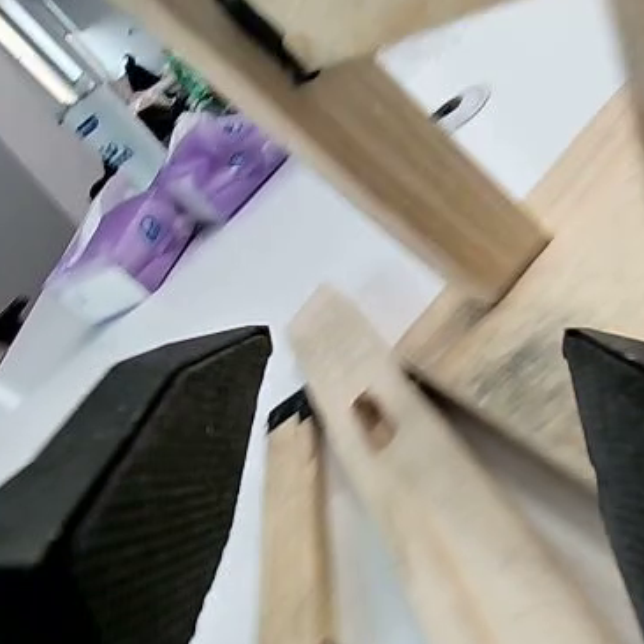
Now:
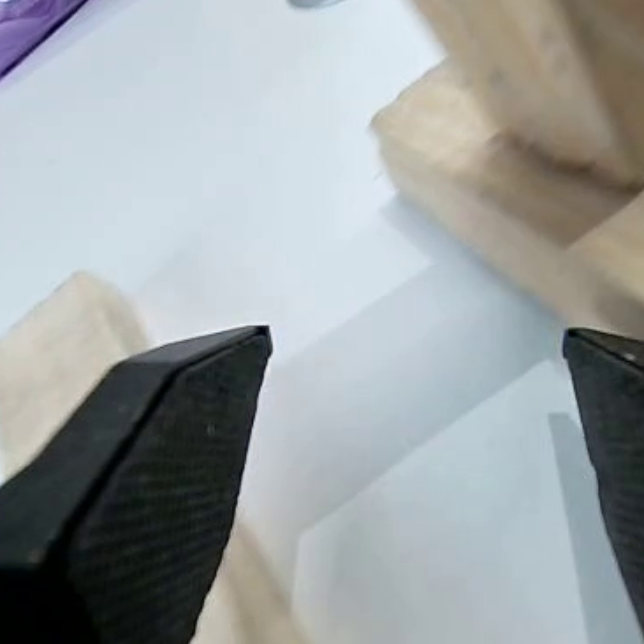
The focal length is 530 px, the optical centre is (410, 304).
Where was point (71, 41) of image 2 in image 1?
[276, 188]
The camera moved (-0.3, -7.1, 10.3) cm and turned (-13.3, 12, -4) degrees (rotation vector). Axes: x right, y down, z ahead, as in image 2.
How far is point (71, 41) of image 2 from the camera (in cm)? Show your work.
Same point in image 1: (276, 188)
Lens distortion: small
Without the rotation = (276, 188) rotated by (13.3, -12, 4) degrees = (145, 17)
Parallax in x = 145 - 71 = 74 px
Pixels from centre = 145 - 410 = -265 px
Depth = (focal length * move right - pixels from centre * move ahead) / parallax = (530 * (-0.3) - (-265) * 10.3) / 74 = (-159 - (-2729.5)) / 74 = 2570.5 / 74 = 34.7 cm
